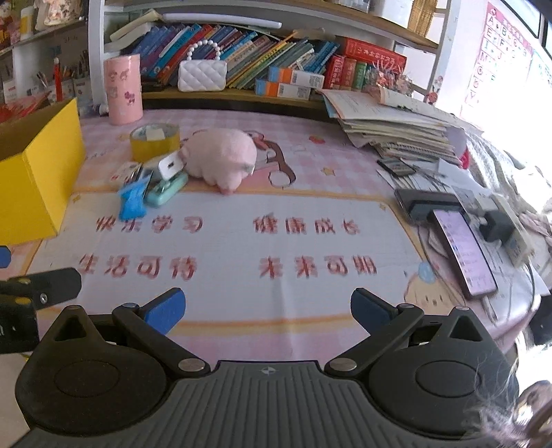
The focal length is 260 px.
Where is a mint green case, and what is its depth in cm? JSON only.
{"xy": [166, 190], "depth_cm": 31.0}
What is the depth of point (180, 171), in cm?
34.1
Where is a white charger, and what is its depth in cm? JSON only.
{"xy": [171, 165], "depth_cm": 32.3}
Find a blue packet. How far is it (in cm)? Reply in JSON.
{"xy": [133, 202], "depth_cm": 26.8}
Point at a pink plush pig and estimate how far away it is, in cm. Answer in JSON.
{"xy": [221, 159], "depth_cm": 30.4}
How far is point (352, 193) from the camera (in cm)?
39.2
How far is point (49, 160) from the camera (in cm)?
22.6
